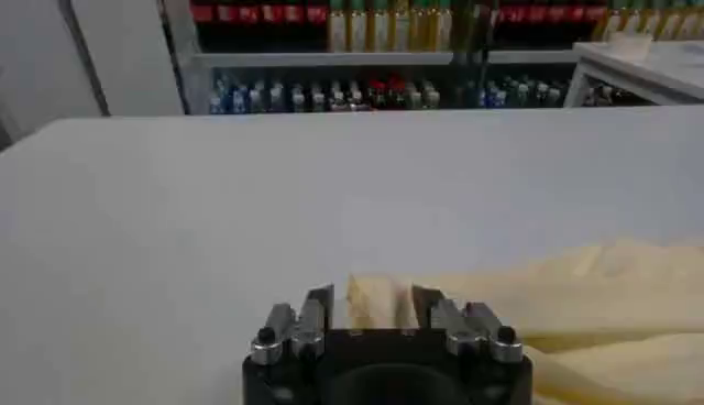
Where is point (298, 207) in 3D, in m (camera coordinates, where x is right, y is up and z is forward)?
(-0.054, 0.000, 0.361)

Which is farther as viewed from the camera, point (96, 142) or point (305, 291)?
point (96, 142)

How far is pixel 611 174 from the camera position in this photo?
43.3 cm

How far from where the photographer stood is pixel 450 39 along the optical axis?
50.03 inches

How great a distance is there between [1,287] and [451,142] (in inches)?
18.92

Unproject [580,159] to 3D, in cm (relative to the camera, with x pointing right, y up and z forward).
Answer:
(29.3, 6.2, 46.5)

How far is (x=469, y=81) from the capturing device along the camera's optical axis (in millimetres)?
1257

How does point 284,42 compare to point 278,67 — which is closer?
point 284,42

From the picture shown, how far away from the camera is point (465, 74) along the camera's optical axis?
125.4 centimetres

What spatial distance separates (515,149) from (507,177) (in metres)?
0.09

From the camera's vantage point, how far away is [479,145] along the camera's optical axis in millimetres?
490

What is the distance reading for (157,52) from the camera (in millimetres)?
1773

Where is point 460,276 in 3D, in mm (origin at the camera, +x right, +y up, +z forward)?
(84, -54, 285)

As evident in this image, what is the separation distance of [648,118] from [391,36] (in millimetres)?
870

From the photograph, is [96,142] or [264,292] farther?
[96,142]

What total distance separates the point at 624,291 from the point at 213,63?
128.3cm

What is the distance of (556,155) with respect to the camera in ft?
1.55

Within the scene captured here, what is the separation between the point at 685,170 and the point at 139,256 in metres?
0.61

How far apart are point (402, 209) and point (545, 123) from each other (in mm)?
347

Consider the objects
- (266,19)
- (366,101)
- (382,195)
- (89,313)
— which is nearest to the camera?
(89,313)

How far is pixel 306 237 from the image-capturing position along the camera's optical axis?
1.062 ft

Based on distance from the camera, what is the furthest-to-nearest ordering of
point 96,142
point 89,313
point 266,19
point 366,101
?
point 366,101 → point 266,19 → point 96,142 → point 89,313

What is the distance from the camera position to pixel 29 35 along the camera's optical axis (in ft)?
5.51
